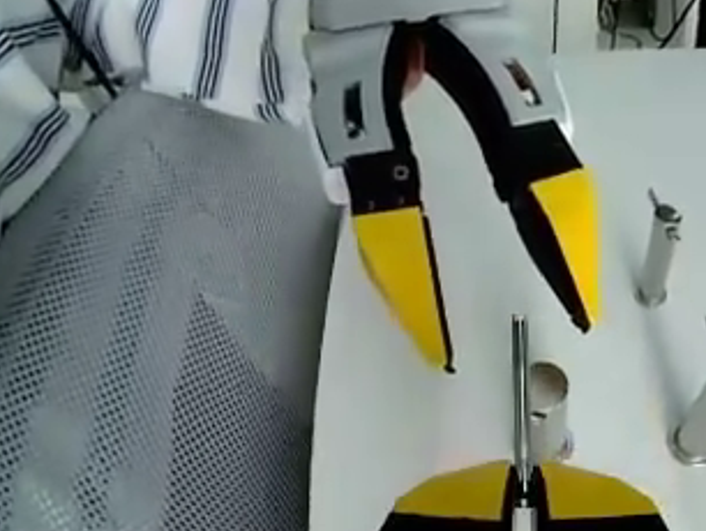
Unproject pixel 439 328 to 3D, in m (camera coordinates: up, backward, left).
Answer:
(-0.017, -0.131, -0.023)

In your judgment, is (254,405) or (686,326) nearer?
(686,326)

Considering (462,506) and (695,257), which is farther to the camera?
(695,257)

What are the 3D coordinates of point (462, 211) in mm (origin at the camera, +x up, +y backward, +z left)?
(36, -320, -73)

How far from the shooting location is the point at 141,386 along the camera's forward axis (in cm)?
22.9

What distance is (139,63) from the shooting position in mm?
277

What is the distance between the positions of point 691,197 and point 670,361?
134 millimetres

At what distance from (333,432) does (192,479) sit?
3.14 inches

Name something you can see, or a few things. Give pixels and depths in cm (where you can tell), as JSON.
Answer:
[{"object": "cotter pin", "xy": [517, 379]}, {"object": "bare pin", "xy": [550, 414], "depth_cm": 15.1}, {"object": "mesh chair", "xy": [123, 423]}]

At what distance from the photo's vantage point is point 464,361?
0.24 meters

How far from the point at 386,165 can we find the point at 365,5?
0.06 metres

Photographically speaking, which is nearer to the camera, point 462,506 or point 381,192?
point 462,506

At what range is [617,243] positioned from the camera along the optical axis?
0.26 m

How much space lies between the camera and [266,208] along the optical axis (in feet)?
1.10

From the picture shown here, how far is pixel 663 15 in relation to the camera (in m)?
1.74

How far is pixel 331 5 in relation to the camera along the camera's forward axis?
157 millimetres

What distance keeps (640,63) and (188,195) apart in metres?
0.43

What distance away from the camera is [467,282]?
277 millimetres
